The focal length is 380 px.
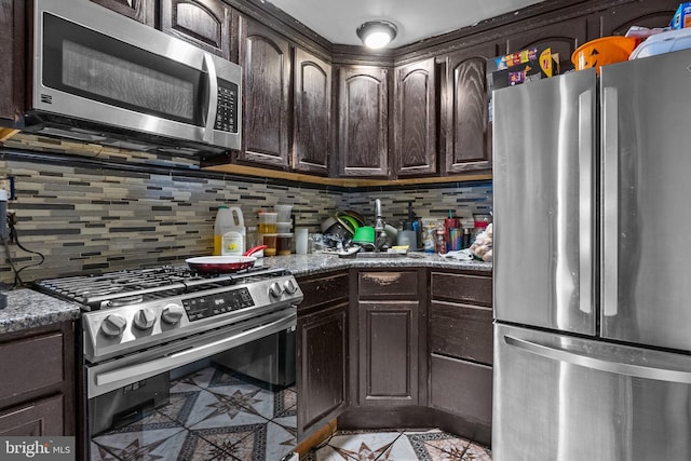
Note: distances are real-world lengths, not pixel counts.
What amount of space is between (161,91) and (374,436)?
1.91 meters

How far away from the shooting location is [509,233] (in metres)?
1.51

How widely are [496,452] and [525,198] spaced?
1.04m

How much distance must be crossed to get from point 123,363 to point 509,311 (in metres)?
1.35

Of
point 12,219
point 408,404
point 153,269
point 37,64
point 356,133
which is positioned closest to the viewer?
point 37,64

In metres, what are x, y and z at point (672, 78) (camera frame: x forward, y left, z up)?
(1.19, -1.02, 0.47)

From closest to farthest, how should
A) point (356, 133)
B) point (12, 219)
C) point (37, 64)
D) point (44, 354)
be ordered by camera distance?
1. point (44, 354)
2. point (37, 64)
3. point (12, 219)
4. point (356, 133)

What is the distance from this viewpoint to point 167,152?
1.81m

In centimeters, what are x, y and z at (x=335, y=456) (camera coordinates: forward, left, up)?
(183, 5, -108)

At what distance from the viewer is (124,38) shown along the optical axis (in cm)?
136

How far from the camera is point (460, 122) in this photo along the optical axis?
2.27 m

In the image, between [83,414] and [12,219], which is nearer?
[83,414]

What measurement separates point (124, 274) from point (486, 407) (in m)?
1.73

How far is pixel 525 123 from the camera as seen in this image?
57.9 inches

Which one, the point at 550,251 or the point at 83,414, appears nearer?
the point at 83,414

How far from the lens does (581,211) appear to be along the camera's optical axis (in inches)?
52.5

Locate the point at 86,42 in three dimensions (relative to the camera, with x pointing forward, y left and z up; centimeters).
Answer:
(127, 86, 62)

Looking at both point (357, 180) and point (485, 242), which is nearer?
point (485, 242)

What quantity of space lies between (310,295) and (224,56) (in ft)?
3.85

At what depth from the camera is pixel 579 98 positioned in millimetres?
1349

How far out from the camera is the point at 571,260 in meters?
1.36

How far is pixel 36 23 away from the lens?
1.16m

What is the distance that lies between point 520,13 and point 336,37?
1041mm
